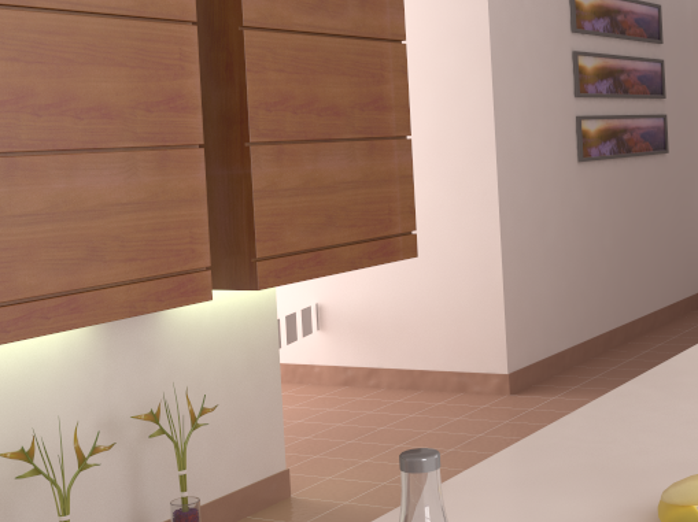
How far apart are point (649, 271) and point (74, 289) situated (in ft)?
16.2

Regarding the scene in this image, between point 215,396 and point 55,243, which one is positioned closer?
point 55,243

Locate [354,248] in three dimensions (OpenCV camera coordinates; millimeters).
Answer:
(20, -42, 4035)

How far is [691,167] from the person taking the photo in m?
7.99

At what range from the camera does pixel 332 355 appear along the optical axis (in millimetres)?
6309

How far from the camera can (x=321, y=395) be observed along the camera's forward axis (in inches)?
240

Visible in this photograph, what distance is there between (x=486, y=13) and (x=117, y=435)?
2840 mm

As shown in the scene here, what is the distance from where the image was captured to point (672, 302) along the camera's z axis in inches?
301

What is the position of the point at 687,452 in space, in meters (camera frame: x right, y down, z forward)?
(0.42, 0.24, 1.51)

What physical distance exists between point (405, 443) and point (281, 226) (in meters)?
1.59

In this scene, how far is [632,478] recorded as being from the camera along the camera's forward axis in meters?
1.42

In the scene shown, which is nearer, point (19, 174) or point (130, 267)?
point (19, 174)

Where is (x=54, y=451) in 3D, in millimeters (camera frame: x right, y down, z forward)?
(-799, 516, 3504)

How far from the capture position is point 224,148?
3648 millimetres

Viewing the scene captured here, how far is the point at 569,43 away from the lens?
6.35m

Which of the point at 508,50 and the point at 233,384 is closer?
the point at 233,384

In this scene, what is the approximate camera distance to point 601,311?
6.68 m

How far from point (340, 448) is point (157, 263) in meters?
1.92

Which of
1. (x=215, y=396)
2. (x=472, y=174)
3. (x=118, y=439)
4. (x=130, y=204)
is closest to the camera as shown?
(x=130, y=204)

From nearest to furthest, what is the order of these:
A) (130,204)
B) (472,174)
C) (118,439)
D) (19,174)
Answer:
1. (19,174)
2. (130,204)
3. (118,439)
4. (472,174)

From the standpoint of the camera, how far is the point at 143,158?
3.23 m

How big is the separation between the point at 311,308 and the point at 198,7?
9.50 feet

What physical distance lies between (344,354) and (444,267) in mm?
754
